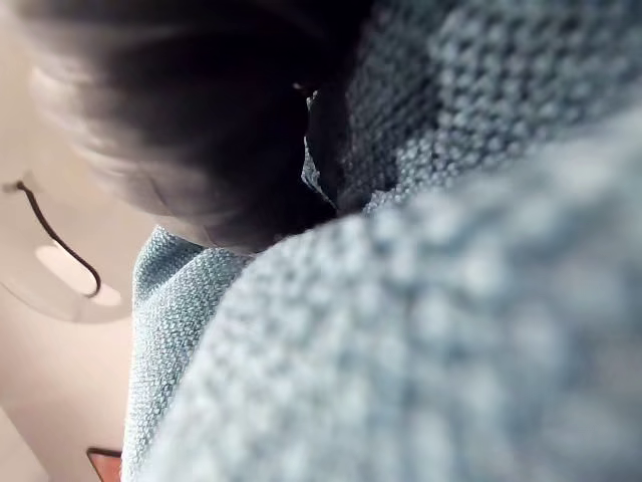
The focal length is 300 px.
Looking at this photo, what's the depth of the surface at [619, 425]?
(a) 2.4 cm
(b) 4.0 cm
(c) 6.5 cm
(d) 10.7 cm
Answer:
b
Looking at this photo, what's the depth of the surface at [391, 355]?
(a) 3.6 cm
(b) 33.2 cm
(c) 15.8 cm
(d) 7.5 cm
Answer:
a
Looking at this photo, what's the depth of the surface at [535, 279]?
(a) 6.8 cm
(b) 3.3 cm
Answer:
b
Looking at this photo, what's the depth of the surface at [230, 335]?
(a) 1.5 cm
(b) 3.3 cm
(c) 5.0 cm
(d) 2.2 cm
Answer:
c
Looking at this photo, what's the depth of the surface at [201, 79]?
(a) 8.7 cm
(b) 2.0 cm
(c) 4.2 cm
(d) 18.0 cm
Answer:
c
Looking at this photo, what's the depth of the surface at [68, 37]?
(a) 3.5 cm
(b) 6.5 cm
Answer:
a
